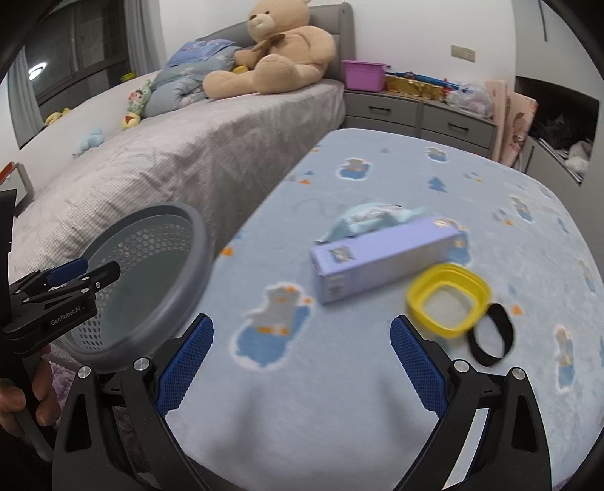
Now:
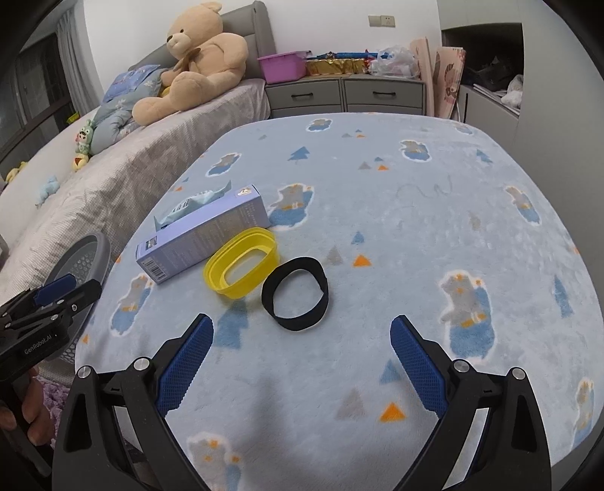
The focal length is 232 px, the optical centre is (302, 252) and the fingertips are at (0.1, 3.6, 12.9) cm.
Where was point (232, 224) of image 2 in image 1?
[431, 254]
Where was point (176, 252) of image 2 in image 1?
[371, 273]
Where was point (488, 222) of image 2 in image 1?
[571, 289]
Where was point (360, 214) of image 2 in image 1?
[507, 266]
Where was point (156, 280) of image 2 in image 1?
[323, 299]
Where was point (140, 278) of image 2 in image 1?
[284, 289]
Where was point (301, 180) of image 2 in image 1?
[452, 217]
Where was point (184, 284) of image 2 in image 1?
[369, 312]
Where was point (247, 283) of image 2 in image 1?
[468, 323]
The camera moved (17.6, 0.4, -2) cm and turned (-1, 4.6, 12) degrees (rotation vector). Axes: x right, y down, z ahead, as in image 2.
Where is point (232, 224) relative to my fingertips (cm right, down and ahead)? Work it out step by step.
In image 1: (431, 254)
Lens distortion: too large to triangulate
Depth ≈ 22.9 cm
Right of the camera ≈ -7.2 cm
Down from the camera ≈ -3.0 cm
From the fingertips = (right, down, depth) - fingertips = (-7.2, -3.0, 22.9) - (0.1, 3.6, 12.9) = (-7.3, -6.6, 10.0) cm
Between the fingers? no
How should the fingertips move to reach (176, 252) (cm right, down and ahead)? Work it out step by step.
In image 1: (371, 273)
Lens distortion: too large to triangulate
Depth ≈ 21.5 cm
Right of the camera ≈ -13.0 cm
Down from the camera ≈ -0.1 cm
From the fingertips = (right, down, depth) - fingertips = (-13.0, -0.1, 21.5) - (0.1, 3.6, 12.9) = (-13.1, -3.7, 8.6) cm
Between the fingers? no
